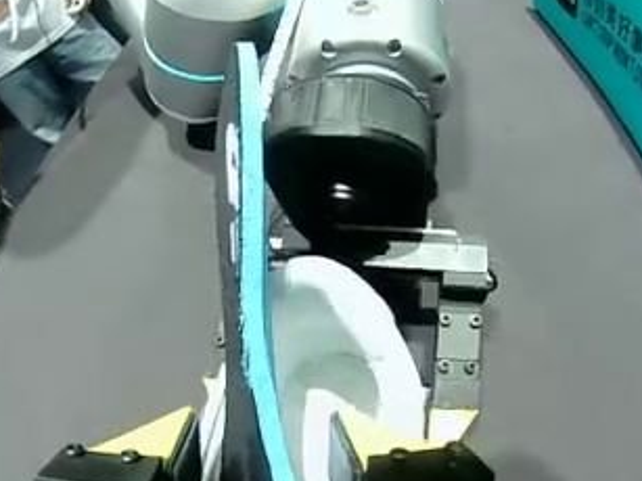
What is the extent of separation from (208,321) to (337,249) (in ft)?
0.39

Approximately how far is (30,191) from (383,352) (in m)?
0.45

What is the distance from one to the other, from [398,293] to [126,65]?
1.818ft

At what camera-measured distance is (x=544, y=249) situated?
26.1 cm

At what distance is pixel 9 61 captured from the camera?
96.8 centimetres

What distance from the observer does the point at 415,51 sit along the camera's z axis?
0.702ft

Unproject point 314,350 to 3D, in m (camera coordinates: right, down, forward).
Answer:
(-0.002, 0.036, 0.143)

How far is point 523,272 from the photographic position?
254 millimetres

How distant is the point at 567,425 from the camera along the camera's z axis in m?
0.19

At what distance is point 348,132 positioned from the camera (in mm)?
146

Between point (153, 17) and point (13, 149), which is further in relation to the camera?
point (13, 149)

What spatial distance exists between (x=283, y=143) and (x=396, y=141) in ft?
0.13

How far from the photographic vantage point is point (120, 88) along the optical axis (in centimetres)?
53.2

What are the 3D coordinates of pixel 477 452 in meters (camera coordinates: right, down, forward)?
(0.081, 0.104, 0.194)

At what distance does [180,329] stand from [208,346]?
26 millimetres

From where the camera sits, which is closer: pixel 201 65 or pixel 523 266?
pixel 523 266

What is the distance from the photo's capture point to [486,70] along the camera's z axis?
0.40 m

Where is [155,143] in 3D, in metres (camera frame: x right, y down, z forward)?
(-0.165, -0.100, 0.419)

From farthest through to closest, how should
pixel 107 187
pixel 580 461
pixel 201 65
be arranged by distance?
pixel 107 187 → pixel 201 65 → pixel 580 461

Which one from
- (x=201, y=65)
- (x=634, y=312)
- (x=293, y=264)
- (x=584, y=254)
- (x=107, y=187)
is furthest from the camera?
(x=107, y=187)

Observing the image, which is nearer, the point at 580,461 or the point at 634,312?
the point at 580,461

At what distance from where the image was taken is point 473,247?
188 millimetres

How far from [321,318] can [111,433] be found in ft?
0.59
